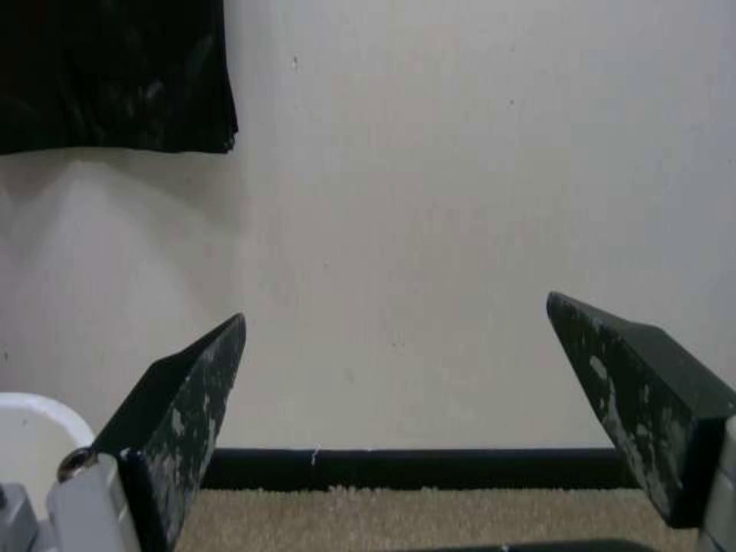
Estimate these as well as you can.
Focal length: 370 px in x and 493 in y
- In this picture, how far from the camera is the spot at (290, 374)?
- 50.6 cm
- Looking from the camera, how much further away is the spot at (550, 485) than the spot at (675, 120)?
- 16.0 cm
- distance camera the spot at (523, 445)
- 54.1 cm
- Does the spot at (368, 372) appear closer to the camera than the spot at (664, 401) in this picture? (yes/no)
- No
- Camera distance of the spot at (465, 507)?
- 53.9 cm
